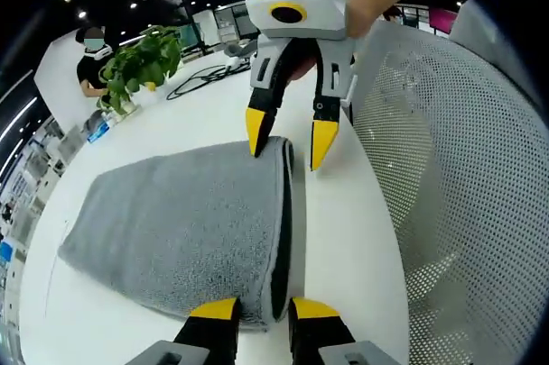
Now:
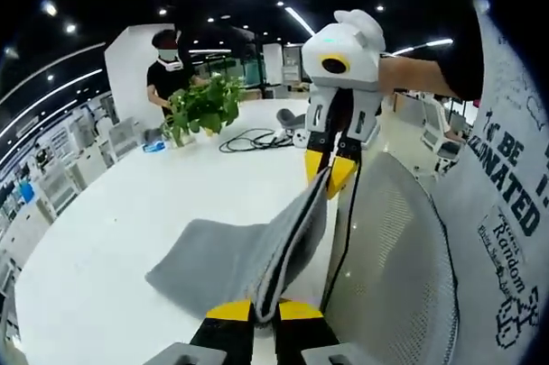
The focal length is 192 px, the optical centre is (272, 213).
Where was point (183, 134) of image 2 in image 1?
[125, 103]
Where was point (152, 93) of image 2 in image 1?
[86, 87]
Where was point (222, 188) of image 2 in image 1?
[177, 125]
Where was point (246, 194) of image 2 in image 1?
[208, 118]
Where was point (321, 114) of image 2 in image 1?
moved
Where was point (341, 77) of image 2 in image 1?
moved
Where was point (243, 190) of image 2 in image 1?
[204, 116]
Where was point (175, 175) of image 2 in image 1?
[121, 142]
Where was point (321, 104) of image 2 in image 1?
moved
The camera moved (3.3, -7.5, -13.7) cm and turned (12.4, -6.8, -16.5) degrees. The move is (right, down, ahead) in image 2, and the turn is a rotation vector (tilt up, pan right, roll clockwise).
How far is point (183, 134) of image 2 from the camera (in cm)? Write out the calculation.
Match in image 1: (125, 103)
Lens distortion: too large to triangulate
Depth ≈ 75.7 cm
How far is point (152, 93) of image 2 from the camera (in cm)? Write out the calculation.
Match in image 1: (86, 87)
Lens distortion: too large to triangulate
Depth ≈ 112.4 cm
